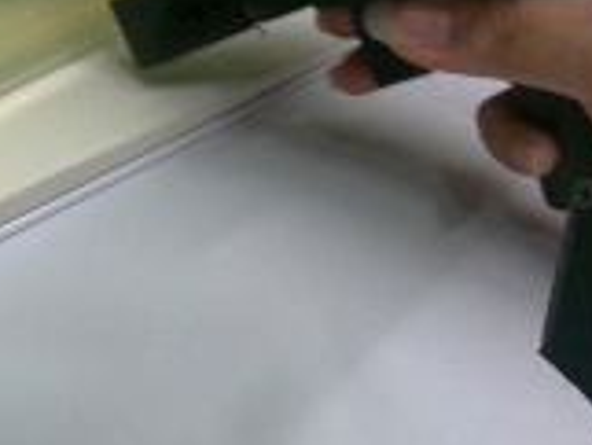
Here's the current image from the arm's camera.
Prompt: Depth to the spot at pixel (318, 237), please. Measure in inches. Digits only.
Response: 9.7

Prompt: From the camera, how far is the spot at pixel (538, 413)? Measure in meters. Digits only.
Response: 0.221

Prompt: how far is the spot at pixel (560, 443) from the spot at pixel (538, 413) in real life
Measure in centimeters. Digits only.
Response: 0.8

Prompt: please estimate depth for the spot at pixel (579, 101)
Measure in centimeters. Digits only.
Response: 22.1

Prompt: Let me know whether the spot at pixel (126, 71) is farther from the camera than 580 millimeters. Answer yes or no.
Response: no

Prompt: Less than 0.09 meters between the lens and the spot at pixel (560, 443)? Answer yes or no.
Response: no

